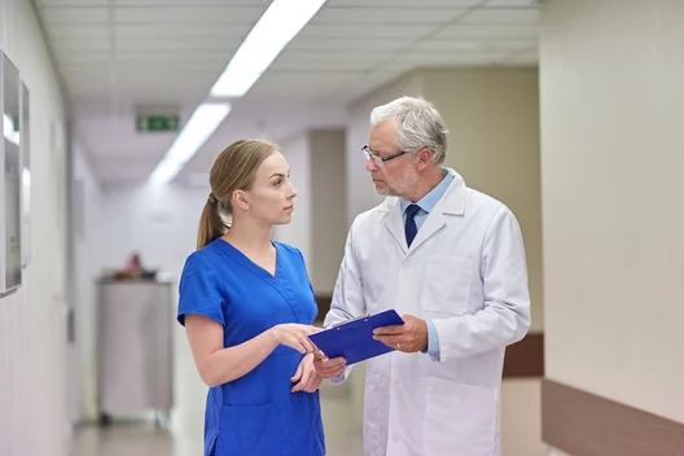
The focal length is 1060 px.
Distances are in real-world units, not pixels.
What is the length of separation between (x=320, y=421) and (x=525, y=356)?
5.53 meters

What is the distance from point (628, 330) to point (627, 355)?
110 millimetres

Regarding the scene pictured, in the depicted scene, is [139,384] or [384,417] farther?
[139,384]

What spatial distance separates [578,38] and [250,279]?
295 cm

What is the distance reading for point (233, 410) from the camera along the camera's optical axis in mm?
2756

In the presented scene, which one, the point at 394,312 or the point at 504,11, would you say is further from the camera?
the point at 504,11

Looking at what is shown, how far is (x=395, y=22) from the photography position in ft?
20.1

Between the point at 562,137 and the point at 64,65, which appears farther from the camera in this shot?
the point at 64,65

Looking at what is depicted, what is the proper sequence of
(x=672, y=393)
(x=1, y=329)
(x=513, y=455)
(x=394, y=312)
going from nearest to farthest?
(x=394, y=312)
(x=1, y=329)
(x=672, y=393)
(x=513, y=455)

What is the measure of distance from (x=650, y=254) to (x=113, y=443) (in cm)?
551

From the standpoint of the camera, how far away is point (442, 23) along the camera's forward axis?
620 centimetres

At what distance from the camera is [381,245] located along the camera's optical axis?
3.00m

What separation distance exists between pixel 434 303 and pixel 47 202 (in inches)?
155

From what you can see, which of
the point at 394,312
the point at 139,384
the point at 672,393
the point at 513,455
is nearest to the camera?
the point at 394,312

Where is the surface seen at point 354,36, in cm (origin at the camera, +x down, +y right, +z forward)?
(-118, 8, 657)

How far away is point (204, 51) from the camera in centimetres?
689

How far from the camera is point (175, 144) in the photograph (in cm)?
1358

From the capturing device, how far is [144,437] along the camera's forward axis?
888cm

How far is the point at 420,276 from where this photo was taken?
2.89m

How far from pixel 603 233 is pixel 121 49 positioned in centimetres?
348

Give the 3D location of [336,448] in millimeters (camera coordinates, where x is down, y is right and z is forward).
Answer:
(1701, -45, 8144)

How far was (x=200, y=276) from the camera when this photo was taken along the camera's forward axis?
2.73 metres

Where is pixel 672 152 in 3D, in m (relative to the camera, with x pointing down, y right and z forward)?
(-0.30, 1.32, 4.21)
